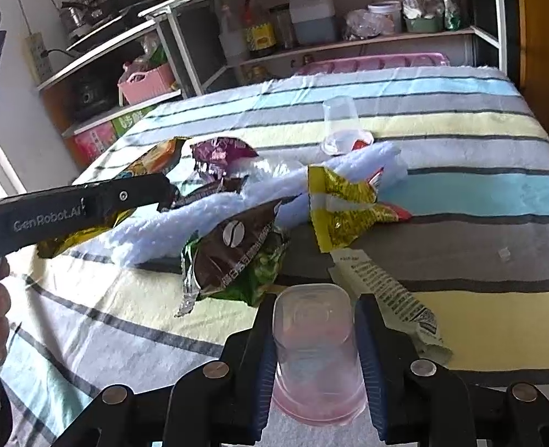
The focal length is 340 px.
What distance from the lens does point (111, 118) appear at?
1176 mm

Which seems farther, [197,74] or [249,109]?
[197,74]

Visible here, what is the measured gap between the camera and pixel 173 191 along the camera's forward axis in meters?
0.210

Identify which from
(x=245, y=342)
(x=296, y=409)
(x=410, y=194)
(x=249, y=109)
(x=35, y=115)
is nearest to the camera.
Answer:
(x=245, y=342)

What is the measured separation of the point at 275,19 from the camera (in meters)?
1.127

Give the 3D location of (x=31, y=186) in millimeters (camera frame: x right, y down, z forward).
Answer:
(-1027, -149, 1142)

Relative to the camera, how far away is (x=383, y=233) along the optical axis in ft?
0.646

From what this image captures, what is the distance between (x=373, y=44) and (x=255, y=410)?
1300 mm

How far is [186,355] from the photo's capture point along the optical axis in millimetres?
174

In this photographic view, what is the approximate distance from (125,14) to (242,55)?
49.4 centimetres

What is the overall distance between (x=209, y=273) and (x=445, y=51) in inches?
52.45

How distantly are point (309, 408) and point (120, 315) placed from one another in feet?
0.516

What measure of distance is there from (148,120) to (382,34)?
0.935m

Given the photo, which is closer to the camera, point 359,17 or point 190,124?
point 190,124

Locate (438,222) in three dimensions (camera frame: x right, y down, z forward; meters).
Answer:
(0.099, -0.001, 0.189)

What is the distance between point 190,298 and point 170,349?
1.81 inches

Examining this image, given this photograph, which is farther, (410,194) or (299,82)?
(299,82)

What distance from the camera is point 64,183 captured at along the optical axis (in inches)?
51.49

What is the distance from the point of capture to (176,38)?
3.097ft

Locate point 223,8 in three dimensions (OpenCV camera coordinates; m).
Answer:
(-0.220, -0.821, 1.110)

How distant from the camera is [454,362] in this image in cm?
12.5

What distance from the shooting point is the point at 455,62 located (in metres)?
1.112

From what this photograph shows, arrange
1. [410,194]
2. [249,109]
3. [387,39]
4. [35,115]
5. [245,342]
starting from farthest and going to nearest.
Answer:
[35,115]
[387,39]
[249,109]
[410,194]
[245,342]
